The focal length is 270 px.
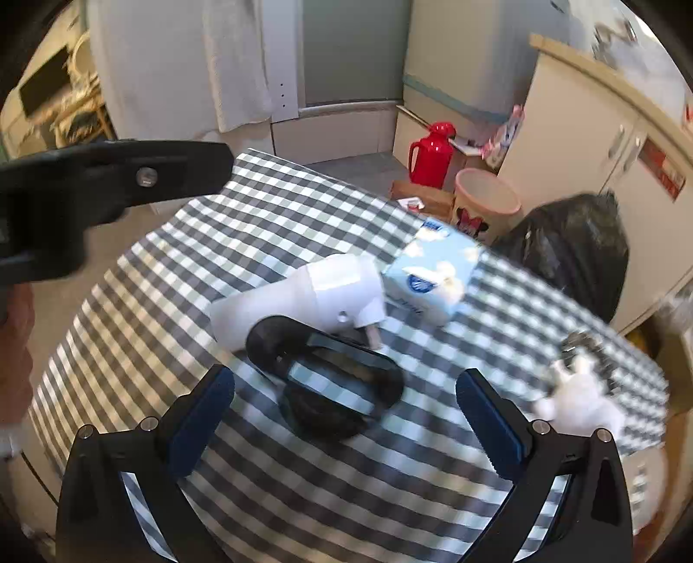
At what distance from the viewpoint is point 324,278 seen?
0.142 meters

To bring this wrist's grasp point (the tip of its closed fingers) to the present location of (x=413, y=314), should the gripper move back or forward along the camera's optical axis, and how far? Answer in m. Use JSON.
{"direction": "forward", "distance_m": 0.047}

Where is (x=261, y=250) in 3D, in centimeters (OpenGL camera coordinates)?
(-6.6, 3.2, -20.3)

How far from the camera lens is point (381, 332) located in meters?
0.169

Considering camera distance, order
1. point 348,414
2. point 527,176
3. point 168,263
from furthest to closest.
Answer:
point 527,176 → point 168,263 → point 348,414

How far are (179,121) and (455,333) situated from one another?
3.578ft

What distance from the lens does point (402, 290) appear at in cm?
16.7

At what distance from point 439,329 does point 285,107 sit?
110.3 centimetres

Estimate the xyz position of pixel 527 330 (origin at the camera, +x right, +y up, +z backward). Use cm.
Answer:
(13.9, -3.0, -17.0)

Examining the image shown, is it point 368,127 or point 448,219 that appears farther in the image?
point 368,127

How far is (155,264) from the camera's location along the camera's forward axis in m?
0.188

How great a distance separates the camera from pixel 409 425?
13.5 cm

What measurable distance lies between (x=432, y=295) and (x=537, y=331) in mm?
101

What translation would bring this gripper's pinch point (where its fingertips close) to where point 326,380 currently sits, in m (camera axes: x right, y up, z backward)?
(-0.013, -0.015, -0.019)

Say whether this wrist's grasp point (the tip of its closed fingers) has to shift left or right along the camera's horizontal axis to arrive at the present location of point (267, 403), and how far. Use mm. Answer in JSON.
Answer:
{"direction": "left", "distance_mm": 46}

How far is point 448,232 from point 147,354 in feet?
0.793

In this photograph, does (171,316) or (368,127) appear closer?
(171,316)

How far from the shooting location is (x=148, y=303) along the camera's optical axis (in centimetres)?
17.0

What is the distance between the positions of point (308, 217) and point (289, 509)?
211 millimetres

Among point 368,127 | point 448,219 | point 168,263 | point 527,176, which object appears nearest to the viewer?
point 168,263

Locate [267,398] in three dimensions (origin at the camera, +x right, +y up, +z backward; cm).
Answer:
(-4.6, -6.3, -14.3)

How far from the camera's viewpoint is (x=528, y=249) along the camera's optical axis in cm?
58.5

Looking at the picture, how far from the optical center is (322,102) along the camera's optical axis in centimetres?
94.8

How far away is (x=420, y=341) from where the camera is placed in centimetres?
16.6

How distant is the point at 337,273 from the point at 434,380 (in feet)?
0.286

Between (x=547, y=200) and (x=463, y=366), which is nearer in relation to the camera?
(x=463, y=366)

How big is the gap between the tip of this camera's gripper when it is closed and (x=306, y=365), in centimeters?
3.5
